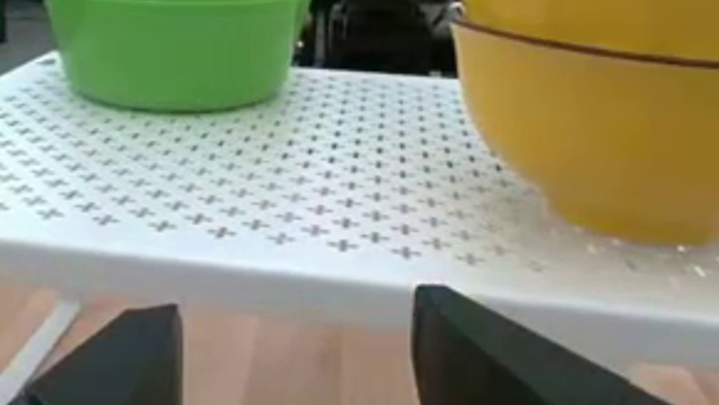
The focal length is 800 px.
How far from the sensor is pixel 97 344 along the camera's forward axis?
0.280ft

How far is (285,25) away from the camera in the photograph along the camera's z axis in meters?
0.32

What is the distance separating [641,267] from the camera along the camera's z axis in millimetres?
213

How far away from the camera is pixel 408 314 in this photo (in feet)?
0.62

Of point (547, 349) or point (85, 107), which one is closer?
point (547, 349)

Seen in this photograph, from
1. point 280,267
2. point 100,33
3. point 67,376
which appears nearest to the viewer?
point 67,376

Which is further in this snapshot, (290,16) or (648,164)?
(290,16)

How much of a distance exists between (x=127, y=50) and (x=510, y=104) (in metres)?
0.14

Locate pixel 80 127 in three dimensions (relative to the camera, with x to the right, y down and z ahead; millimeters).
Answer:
(-96, -26, 263)

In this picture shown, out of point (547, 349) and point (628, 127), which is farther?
point (628, 127)

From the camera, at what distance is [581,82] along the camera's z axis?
8.18 inches

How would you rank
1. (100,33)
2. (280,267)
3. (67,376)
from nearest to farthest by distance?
(67,376), (280,267), (100,33)

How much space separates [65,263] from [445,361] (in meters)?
0.11

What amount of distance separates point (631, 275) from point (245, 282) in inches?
3.68

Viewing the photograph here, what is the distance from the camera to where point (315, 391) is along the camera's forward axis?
1.419ft

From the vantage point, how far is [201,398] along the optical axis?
1.353 feet

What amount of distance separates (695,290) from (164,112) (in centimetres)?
18.6

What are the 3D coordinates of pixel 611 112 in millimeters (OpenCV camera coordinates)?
(60, -22, 208)

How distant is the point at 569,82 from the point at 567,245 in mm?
43

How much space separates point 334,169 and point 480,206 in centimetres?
4.7

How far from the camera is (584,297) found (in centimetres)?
19.1

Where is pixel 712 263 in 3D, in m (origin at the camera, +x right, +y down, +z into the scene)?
(0.088, 0.015, 0.223)

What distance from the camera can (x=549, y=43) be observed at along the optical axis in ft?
0.68
